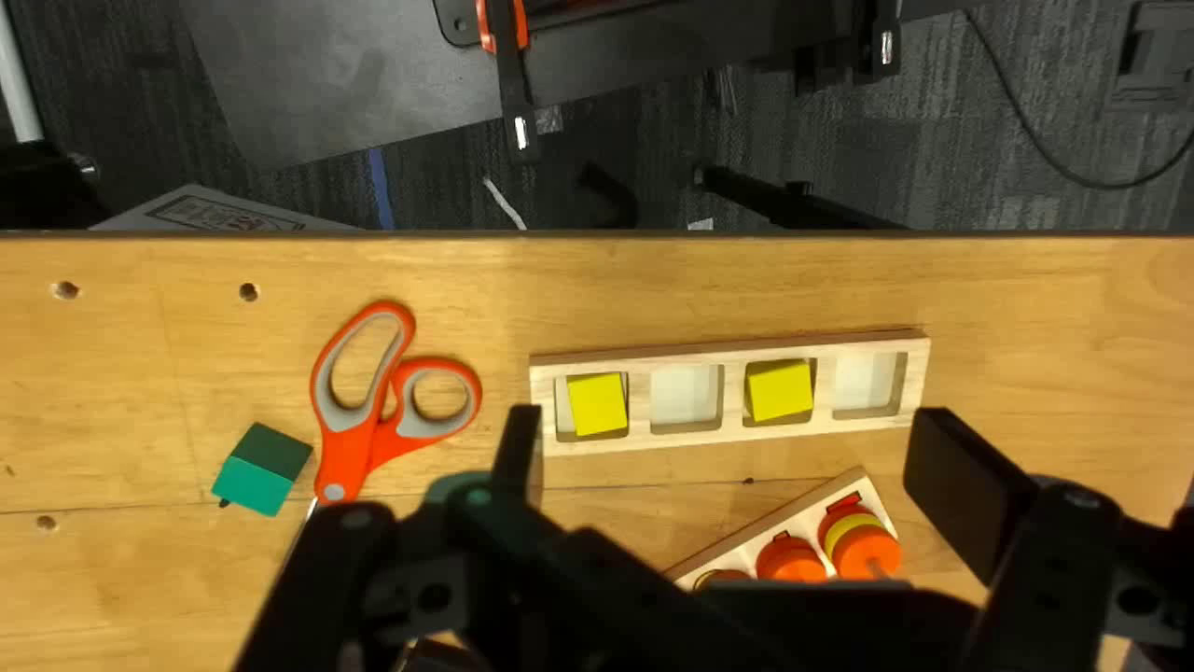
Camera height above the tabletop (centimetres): 33.3
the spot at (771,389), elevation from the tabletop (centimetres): 1.8
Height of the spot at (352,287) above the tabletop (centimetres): 0.0
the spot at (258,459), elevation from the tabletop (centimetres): 2.6
